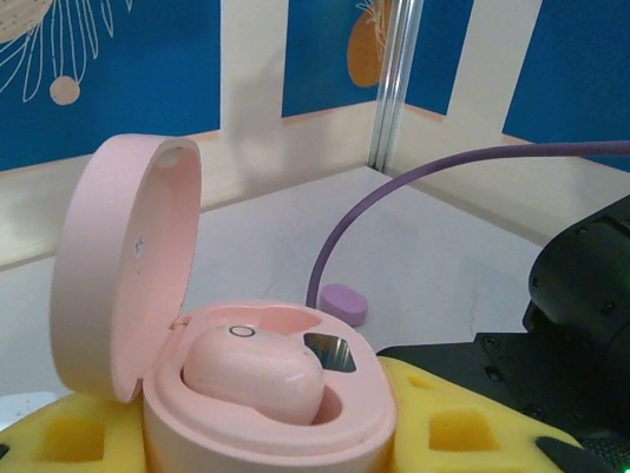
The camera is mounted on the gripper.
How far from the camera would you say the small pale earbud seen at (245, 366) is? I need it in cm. Estimated at 6.4cm.
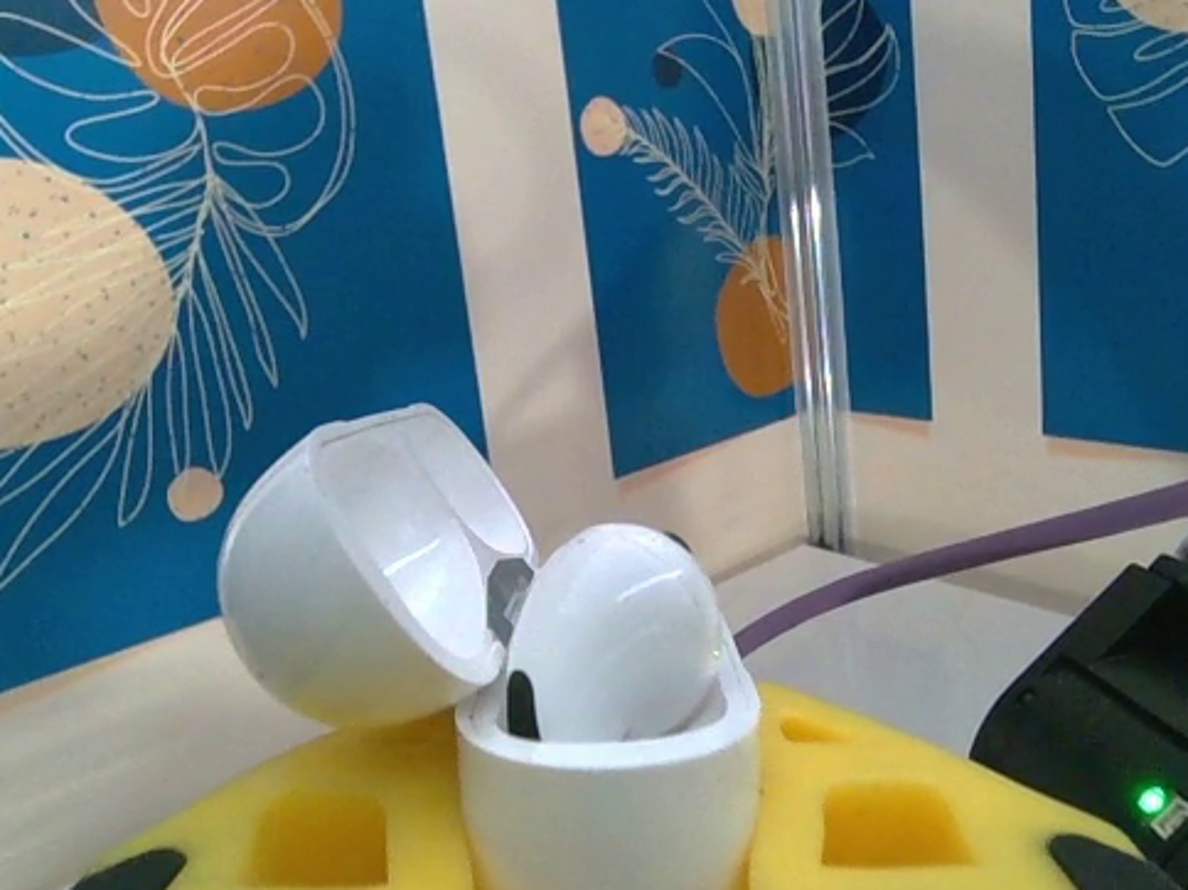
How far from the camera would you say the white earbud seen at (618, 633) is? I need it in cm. Estimated at 6.8cm.
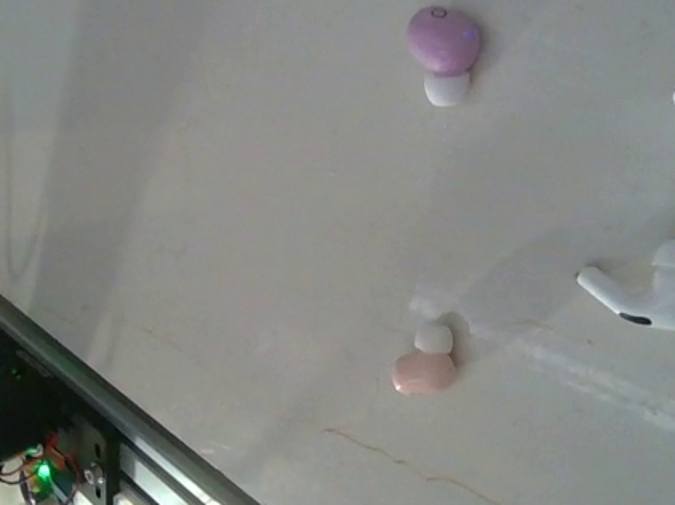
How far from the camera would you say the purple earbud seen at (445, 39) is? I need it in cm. Estimated at 17.3cm.
